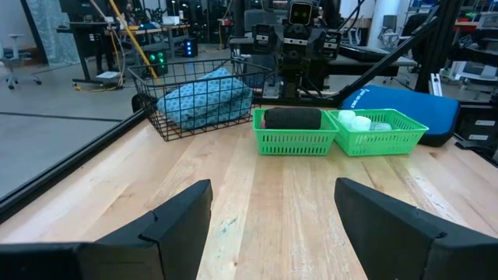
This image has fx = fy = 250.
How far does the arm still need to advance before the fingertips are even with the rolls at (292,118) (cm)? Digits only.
37.2
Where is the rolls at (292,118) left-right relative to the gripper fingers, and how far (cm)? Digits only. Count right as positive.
6.7
